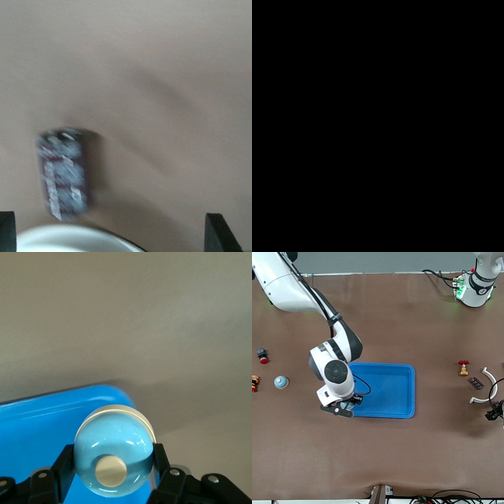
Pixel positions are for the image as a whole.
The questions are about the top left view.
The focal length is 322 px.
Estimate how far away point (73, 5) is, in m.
0.180
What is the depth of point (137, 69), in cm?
18.1
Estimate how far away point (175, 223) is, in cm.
20.2
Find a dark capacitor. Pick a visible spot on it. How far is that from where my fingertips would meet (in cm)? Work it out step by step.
Where the fingertips would meet: at (110, 230), depth ≈ 16.4 cm
Dark capacitor: at (64, 173), depth ≈ 18.3 cm
Forward = object depth − fingertip depth = 18.3 − 16.4 = 1.9 cm
Right of the fingertips ≈ -2.7 cm
Down from the fingertips ≈ -2.5 cm
Distance = √(forward² + right² + down²) = √(1.9² + (-2.7)² + (-2.5)²) = 4.1 cm
